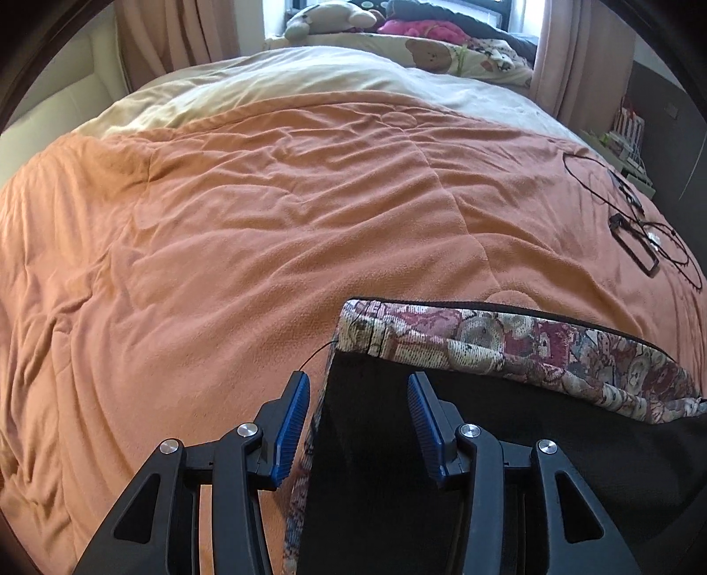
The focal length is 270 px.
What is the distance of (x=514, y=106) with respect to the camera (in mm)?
546

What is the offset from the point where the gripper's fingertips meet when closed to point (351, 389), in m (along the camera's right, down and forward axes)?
(-0.001, 0.006, 0.002)

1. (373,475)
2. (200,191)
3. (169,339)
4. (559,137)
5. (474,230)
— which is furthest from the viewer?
(559,137)

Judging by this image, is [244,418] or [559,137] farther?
[559,137]

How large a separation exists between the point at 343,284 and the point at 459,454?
12.8 centimetres

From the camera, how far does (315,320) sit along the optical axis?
160mm

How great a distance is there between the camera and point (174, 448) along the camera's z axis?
61mm

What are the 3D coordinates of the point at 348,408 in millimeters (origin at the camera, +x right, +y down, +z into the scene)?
(-3, 49, 127)

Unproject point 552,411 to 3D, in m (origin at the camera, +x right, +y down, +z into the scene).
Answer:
(0.111, 0.058, 0.114)

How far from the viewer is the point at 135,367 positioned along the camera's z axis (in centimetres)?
13.6

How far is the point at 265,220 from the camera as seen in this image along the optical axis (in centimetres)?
22.3

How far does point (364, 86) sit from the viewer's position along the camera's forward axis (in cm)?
36.4

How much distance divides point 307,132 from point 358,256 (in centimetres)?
25.3

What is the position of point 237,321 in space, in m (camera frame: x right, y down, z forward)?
(-0.072, 0.009, 0.158)

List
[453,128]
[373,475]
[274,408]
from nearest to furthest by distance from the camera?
[274,408], [373,475], [453,128]

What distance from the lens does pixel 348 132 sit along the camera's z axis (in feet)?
1.027

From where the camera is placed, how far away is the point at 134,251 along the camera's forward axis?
203 millimetres

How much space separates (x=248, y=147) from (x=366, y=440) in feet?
1.181

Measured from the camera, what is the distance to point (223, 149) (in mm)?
299

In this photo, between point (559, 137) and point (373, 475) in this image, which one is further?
point (559, 137)

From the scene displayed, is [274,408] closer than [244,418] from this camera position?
Yes

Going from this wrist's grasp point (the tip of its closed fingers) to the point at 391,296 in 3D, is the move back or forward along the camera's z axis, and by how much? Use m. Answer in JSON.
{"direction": "forward", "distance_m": 0.041}

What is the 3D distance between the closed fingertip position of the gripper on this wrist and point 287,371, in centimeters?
3.8

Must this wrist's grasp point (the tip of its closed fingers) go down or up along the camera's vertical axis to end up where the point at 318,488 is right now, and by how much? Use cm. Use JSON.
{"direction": "down", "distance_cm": 4.8}

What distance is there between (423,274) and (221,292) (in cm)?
14.1

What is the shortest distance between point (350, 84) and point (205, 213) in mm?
361

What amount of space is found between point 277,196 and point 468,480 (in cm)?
26.5
